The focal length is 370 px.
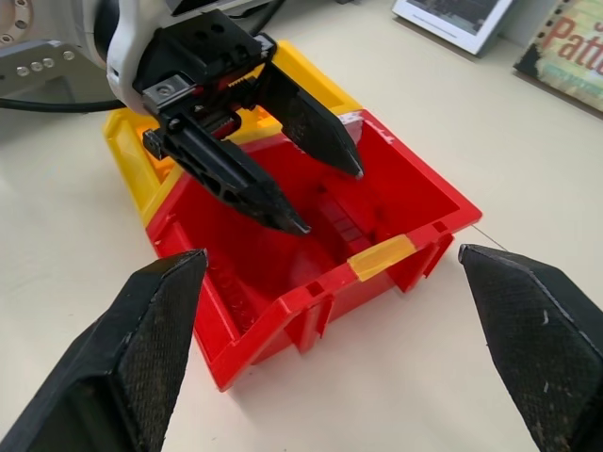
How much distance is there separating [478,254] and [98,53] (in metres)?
0.190

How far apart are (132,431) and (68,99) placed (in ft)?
1.173

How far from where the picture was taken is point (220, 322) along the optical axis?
7.93 inches

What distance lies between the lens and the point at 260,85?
0.658ft

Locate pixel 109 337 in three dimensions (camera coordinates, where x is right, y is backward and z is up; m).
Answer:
(-0.031, -0.061, -0.019)

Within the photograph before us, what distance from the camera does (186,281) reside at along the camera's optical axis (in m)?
0.086

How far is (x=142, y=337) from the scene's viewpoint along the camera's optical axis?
0.209 feet

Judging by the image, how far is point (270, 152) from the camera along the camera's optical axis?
231 mm

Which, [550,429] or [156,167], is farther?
[156,167]

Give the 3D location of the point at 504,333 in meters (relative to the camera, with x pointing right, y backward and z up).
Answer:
(0.046, -0.081, -0.024)

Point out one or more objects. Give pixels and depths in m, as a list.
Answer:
- red bin (415, 202): 0.257 m

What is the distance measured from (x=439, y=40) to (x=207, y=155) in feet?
1.814

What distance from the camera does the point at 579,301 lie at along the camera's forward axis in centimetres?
6.6

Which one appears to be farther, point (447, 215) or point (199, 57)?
point (447, 215)

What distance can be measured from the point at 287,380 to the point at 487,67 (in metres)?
0.533

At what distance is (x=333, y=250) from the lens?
292 millimetres

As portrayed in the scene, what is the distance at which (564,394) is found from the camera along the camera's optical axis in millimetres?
63

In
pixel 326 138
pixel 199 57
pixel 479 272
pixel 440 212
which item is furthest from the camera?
pixel 440 212
